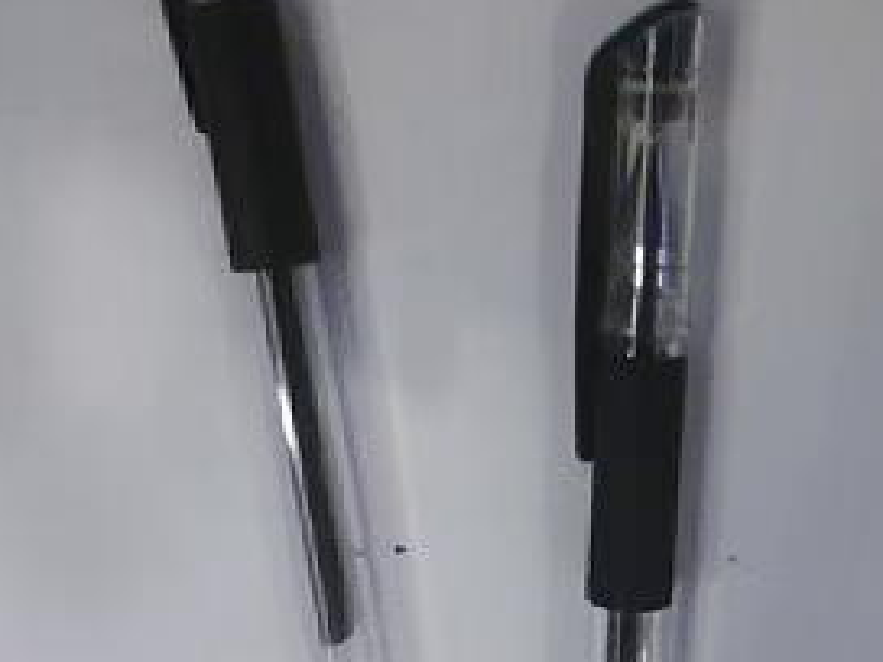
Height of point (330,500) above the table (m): 0.000
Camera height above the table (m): 0.184
